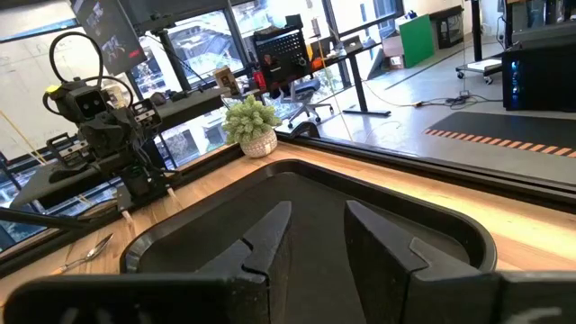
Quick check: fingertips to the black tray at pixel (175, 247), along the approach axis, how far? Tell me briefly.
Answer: 12.0 inches in the pointing direction.
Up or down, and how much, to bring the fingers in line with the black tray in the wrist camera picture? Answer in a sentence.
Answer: The black tray is 9.6 inches down.
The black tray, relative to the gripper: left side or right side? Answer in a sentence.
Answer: I'd say left.
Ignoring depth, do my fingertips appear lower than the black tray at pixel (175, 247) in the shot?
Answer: No.
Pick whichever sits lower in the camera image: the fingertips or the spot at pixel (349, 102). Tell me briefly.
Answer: The fingertips are lower in the camera image.
